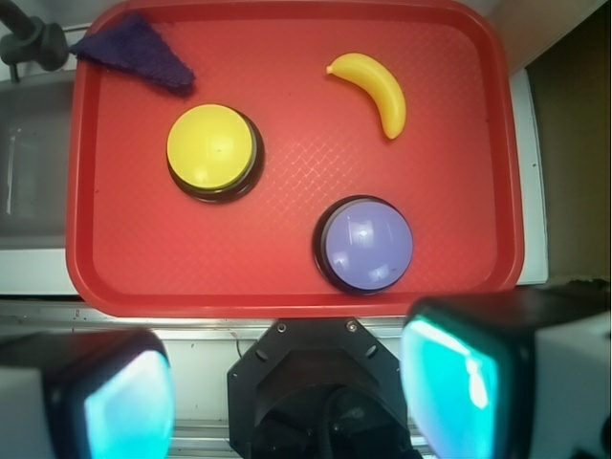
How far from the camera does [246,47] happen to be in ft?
0.965

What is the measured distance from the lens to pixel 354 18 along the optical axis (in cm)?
29.7

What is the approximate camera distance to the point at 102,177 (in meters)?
0.285

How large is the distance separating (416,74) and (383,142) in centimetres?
7.7

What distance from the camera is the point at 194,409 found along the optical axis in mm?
279

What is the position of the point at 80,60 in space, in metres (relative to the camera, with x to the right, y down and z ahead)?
(-0.200, -0.165, 0.280)

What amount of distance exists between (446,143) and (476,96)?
0.060 m

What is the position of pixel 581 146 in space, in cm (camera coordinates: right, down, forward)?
(25.6, -7.7, 25.2)

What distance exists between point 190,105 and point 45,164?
15.4cm

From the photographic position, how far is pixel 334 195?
0.289m

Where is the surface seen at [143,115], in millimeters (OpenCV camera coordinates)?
(-137, -111, 289)

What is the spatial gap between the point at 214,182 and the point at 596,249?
0.327 meters

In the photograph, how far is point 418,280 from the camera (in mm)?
285

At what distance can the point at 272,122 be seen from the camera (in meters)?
0.291

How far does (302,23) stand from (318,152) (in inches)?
5.13

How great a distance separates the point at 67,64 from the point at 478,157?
414 mm

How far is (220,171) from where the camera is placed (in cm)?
25.3

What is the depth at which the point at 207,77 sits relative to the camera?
29.2cm
